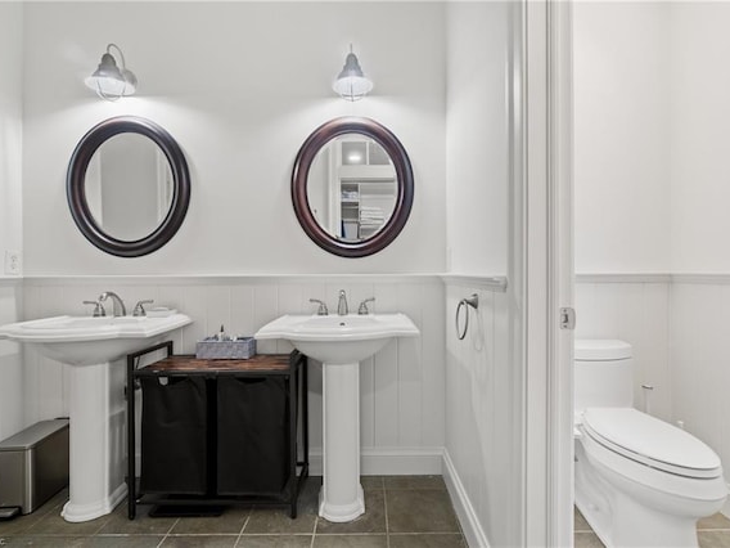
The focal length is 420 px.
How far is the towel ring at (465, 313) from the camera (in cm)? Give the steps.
Opposite edges: (477, 293), (457, 339)
True size ≈ 19.8 cm
Apparent size = √((477 - 457)² + (339 - 293)²) = 50 px
Depth = focal length · true size / apparent size = 420 · 19.8 / 50 = 166.3 cm
